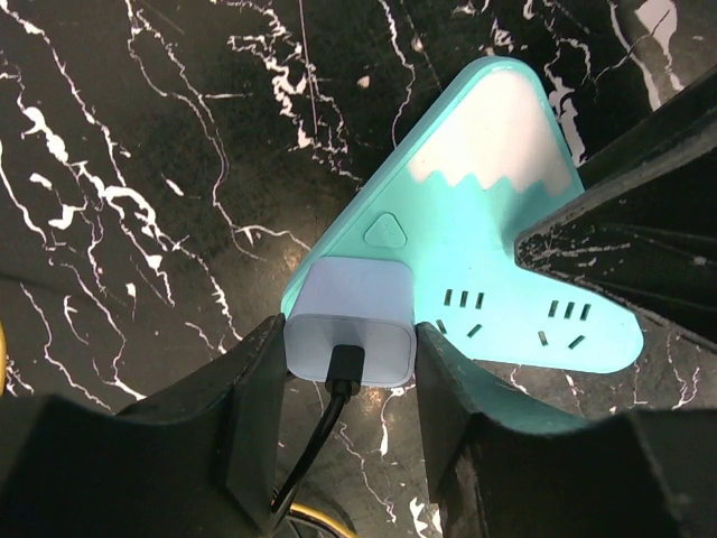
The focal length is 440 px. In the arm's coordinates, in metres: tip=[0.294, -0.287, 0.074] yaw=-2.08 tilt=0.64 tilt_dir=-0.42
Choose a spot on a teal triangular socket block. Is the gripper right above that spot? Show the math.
Teal triangular socket block: at (484, 168)
Going straight down, the gripper lands at: (354, 329)
Error right in the image ~ 0.043 m
Error up in the image ~ 0.054 m
Image right, in the arm's axes = (cos(yaw), sin(yaw)) = (cos(-2.08), sin(-2.08)) = (-0.487, -0.873)
Image up, in the arm's axes = (-sin(yaw), cos(yaw)) = (0.873, -0.487)
Move = error right * image right + error up * image up = 0.043 * (-0.487, -0.873) + 0.054 * (0.873, -0.487) = (0.026, -0.064) m
New position = tip + move = (0.294, -0.287) + (0.026, -0.064) = (0.320, -0.351) m
Distance to move = sqrt(0.026**2 + (-0.064)**2) = 0.069 m
Lined up (within 0.02 m)? 0.069 >= 0.02, so no
